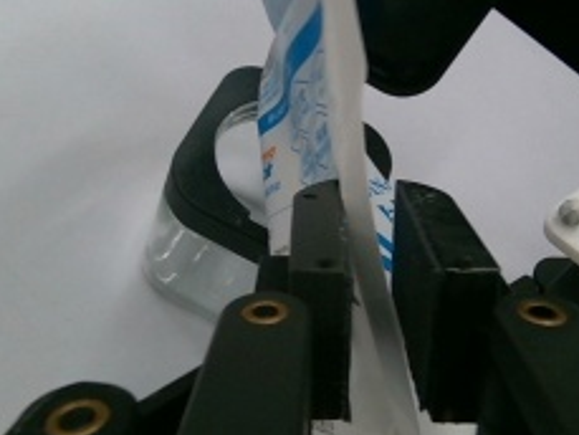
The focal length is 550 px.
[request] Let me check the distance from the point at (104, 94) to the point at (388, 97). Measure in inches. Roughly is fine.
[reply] 7
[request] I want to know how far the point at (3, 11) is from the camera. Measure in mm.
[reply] 290
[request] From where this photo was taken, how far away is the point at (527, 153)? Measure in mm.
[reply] 387
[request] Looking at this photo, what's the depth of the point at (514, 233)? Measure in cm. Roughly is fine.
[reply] 34
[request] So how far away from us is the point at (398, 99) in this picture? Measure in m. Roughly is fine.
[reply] 0.36
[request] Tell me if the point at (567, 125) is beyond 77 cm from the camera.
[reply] Nope.
